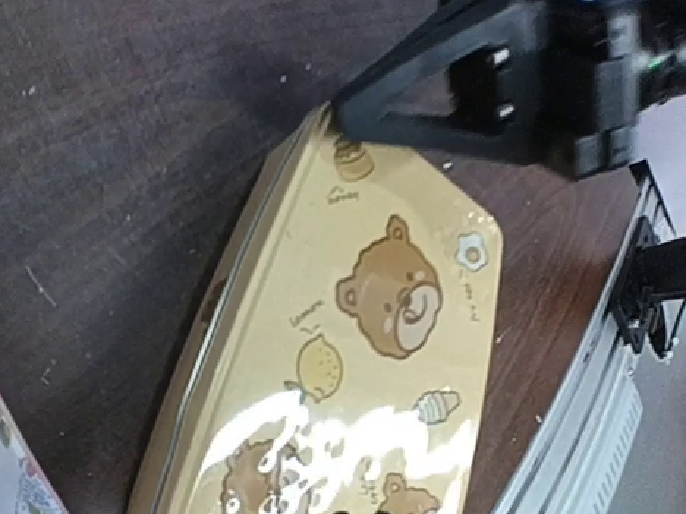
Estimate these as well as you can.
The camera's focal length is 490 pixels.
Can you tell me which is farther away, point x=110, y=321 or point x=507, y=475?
point x=507, y=475
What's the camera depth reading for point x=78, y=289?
167 mm
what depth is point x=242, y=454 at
137 mm
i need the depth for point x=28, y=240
160 mm
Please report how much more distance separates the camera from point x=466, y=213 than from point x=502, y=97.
55 mm
